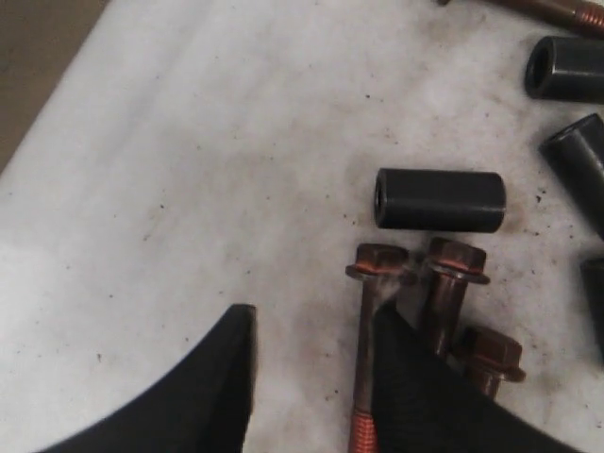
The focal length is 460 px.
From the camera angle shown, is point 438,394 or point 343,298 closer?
point 438,394

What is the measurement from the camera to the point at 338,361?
14.3 cm

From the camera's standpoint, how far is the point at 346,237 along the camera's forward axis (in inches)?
5.72

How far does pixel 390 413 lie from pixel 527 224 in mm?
74

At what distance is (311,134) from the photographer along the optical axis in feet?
0.483

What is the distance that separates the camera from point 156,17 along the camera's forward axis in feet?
0.492

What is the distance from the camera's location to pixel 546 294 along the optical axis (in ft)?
0.470

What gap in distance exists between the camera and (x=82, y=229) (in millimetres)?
147

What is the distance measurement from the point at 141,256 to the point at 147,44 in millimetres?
67

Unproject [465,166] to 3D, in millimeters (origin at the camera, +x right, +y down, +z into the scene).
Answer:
(51, -12, 146)

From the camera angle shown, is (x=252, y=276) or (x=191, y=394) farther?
(x=252, y=276)

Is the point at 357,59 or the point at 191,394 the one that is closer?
the point at 191,394

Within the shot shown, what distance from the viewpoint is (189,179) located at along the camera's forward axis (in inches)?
5.80

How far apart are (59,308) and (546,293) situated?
0.150 metres

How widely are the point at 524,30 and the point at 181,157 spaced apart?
11.5 centimetres

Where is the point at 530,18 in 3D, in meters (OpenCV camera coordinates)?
(0.071, -0.059, 0.147)

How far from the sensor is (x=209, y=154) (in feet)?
0.484

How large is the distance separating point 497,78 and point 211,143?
0.302ft

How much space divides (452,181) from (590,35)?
2.53 inches

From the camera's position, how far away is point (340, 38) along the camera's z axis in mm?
149

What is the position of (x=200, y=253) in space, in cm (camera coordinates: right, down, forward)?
(-3.2, 1.5, 14.6)
